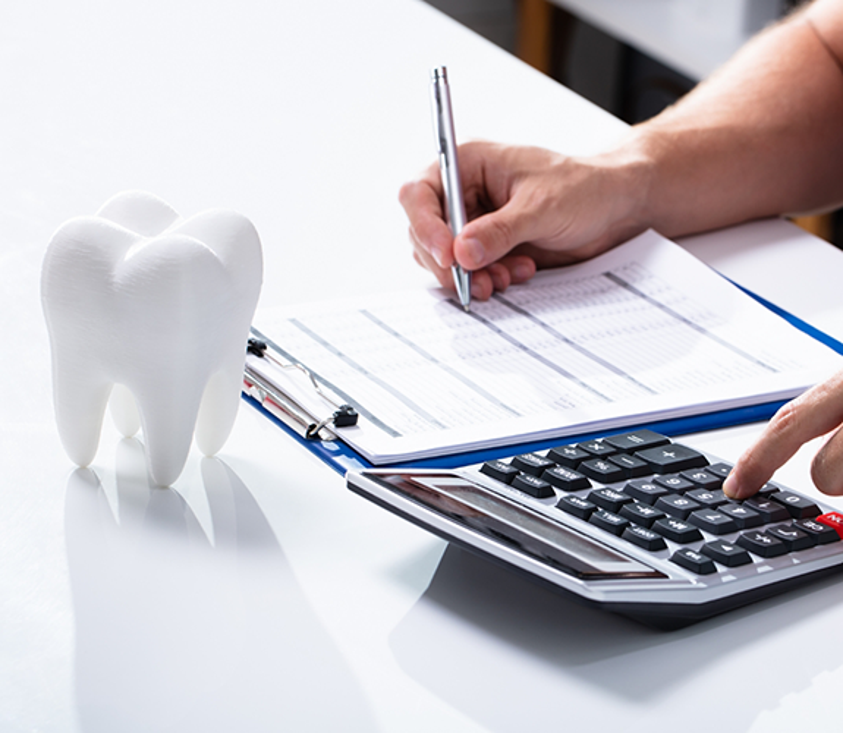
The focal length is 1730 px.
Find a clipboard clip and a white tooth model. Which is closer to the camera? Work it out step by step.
Clipboard clip: pixel (289, 402), depth ≈ 82.6 cm
White tooth model: pixel (150, 327), depth ≈ 70.5 cm
Compare the depths: 70.5 < 82.6
Closer: white tooth model
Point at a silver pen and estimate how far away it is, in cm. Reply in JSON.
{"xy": [449, 172], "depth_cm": 102.9}
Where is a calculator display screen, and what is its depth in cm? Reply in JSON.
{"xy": [515, 525], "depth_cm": 68.9}
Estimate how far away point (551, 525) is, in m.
0.693
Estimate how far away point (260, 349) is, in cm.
86.3
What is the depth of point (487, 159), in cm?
106.2
